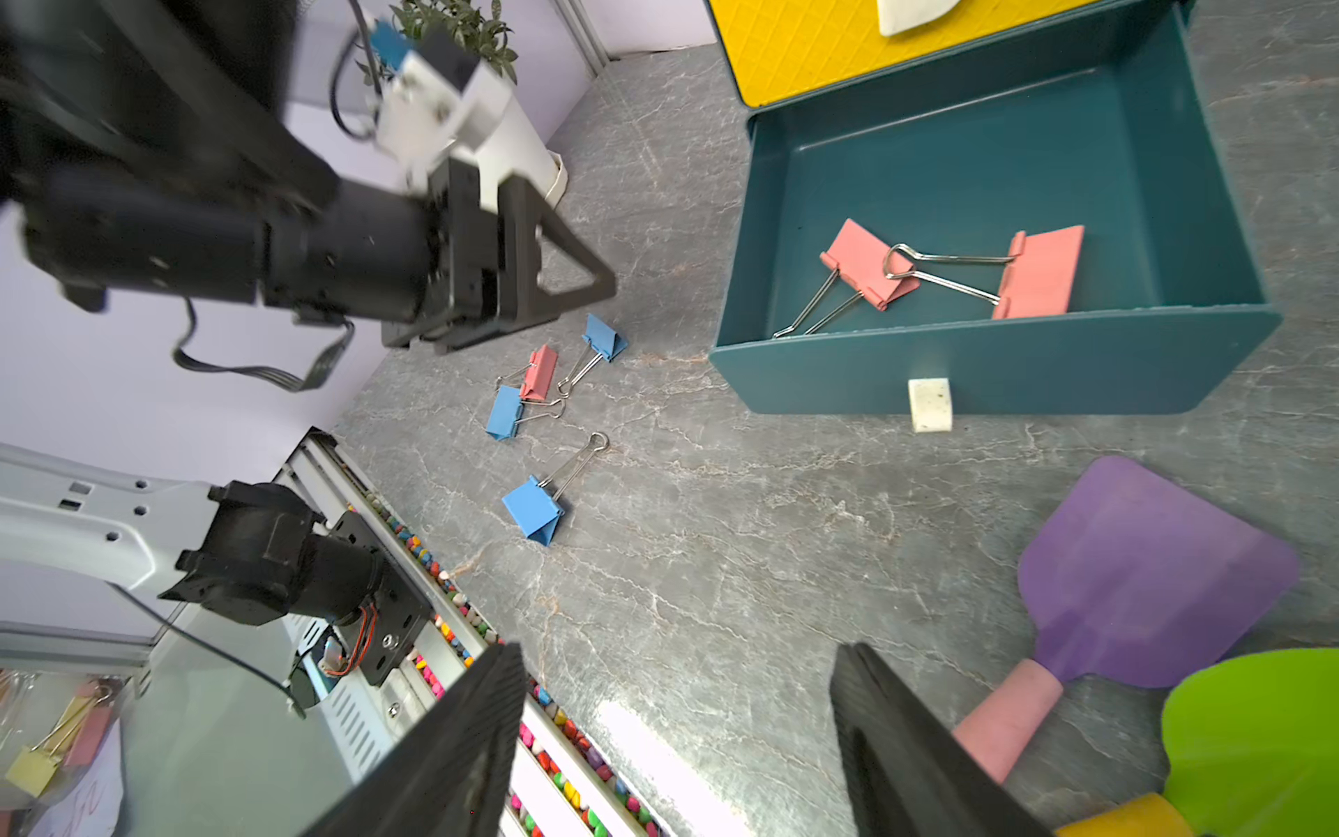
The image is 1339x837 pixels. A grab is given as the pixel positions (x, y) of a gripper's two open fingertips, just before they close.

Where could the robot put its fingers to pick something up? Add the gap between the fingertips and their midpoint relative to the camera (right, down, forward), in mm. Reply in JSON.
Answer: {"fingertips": [[519, 536], [568, 481]], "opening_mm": 58, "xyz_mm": [-107, 79, 392]}

